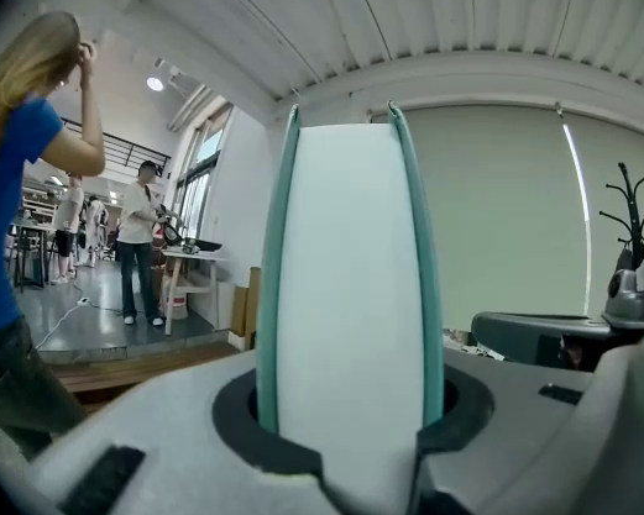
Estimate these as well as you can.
Prompt: I'd like the distance from the camera to point (266, 150).
Response: Around 77.5 inches.

Prompt: Measure the book at pixel (347, 293) to point (485, 193), straight line.
Response: Best guess: 61.0 inches.

Prompt: At what distance from the camera does the book at pixel (347, 293) appear?
Response: 2.2 inches from the camera.

Prompt: What distance is point (483, 105) from the camera at?
Response: The camera is 36.3 inches from point (483, 105).

Prompt: So is point (361, 208) further from the camera than 1.6 inches, would you say? (Y/N)
Response: Y

Prompt: What is the direct line distance between point (483, 105) and point (266, 150)?
Response: They're about 88.8 inches apart.

